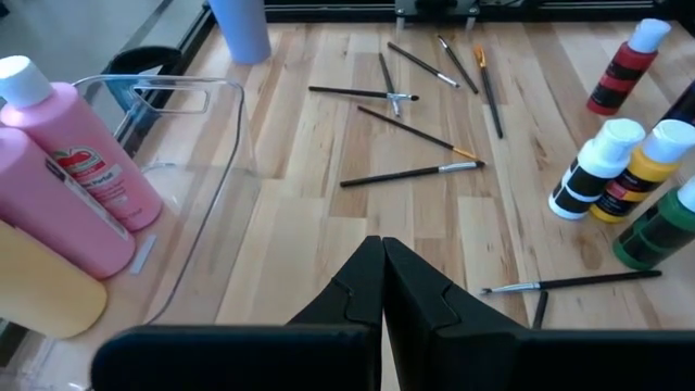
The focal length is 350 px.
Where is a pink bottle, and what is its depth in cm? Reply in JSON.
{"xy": [49, 206], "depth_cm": 23.7}
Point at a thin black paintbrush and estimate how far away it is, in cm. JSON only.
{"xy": [445, 45], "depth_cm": 51.0}
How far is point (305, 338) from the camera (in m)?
0.035
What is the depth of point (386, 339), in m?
0.269
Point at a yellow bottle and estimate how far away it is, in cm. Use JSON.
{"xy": [655, 159], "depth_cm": 26.5}
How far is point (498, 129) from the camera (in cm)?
40.0
